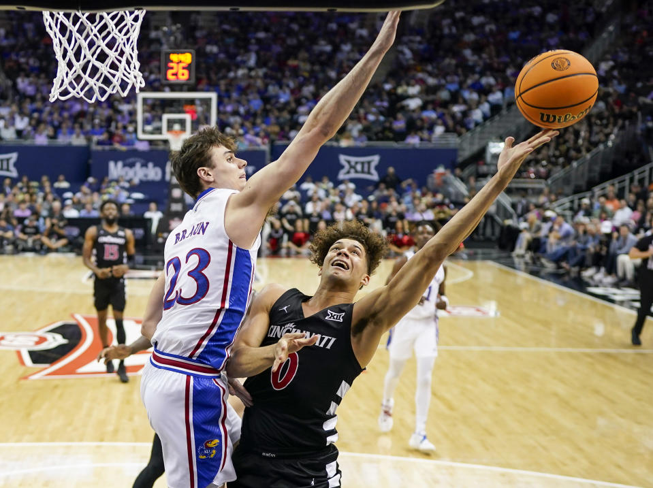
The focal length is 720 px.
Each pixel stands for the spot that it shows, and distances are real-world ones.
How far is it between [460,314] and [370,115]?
13.0 m

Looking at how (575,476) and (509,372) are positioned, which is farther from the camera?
(509,372)

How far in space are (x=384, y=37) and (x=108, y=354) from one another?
1.82 m

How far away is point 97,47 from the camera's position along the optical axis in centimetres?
429

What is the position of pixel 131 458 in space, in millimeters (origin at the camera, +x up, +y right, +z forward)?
(-1614, -1465, 5398)

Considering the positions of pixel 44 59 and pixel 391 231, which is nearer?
pixel 391 231

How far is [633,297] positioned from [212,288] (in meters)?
12.5

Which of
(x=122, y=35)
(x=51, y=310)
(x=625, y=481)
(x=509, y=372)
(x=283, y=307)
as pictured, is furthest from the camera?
(x=51, y=310)

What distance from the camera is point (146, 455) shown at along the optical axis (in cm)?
545

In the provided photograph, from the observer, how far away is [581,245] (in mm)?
16219

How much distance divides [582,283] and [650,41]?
14.6 m

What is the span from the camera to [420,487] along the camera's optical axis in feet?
16.6

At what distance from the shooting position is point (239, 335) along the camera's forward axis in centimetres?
277

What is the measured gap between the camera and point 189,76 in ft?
44.5

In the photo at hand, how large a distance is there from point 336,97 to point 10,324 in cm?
871

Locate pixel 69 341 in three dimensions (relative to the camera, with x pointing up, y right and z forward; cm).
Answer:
(-123, -324, 906)

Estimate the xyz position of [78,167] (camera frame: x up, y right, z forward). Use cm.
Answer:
(227, -731, 2116)

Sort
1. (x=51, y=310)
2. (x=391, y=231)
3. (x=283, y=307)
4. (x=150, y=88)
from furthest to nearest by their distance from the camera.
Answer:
(x=150, y=88) > (x=391, y=231) > (x=51, y=310) > (x=283, y=307)

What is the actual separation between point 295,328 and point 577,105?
1563 millimetres

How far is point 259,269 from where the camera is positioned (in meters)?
15.6

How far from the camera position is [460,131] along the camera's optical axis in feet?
75.6

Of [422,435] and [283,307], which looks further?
[422,435]

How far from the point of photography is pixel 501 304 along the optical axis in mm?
12516
